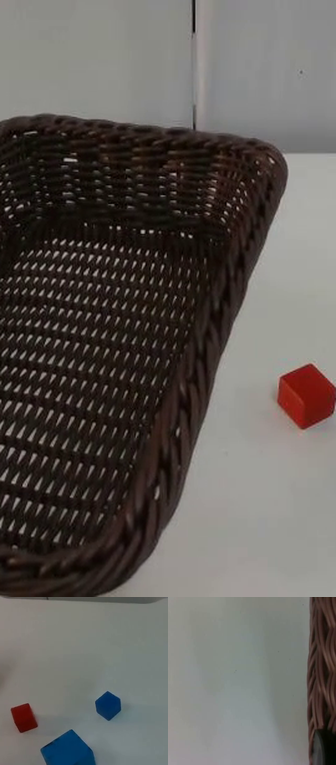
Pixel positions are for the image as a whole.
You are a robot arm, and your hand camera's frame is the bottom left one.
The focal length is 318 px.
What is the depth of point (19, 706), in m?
0.49
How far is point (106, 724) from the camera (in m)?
0.50
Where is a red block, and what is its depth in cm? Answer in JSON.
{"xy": [24, 718], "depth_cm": 47.5}
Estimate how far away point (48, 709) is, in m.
0.52
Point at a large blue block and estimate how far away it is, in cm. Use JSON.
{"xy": [68, 759], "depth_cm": 40.0}
